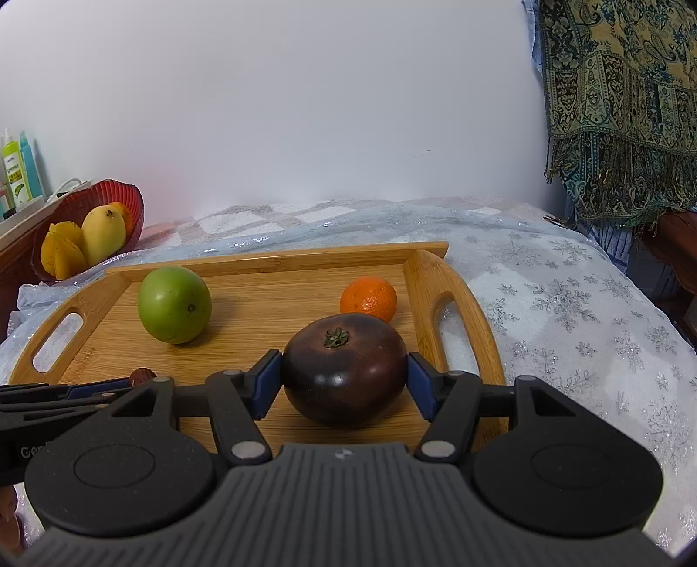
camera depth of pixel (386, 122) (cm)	50.9
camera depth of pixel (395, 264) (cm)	29.5
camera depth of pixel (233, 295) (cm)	27.8
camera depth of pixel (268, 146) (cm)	53.5
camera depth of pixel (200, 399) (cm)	8.8
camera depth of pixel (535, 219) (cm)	42.7
